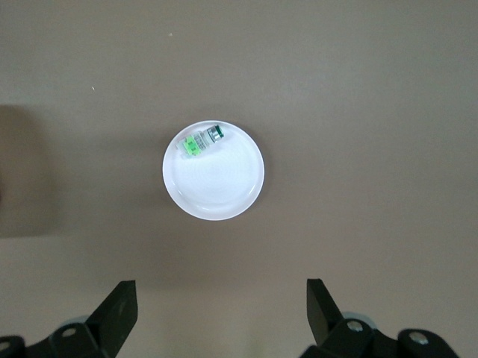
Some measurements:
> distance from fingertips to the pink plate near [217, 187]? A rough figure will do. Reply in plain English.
It measures 39 cm.
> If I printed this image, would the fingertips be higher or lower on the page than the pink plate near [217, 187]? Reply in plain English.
In the image, the fingertips appear lower than the pink plate near [217, 187].
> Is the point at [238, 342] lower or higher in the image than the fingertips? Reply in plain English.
In the image, the point at [238, 342] appears lower than the fingertips.
